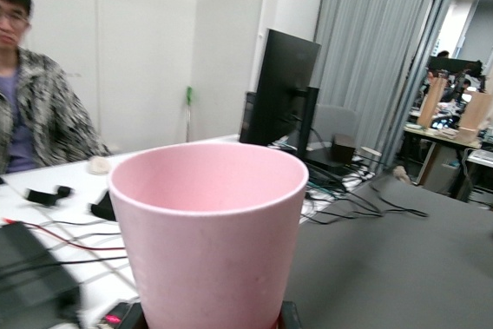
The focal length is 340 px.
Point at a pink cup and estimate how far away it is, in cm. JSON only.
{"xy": [200, 259], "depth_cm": 9.6}
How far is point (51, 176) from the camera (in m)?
0.968
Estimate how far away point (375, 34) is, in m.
2.255
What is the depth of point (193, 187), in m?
0.152
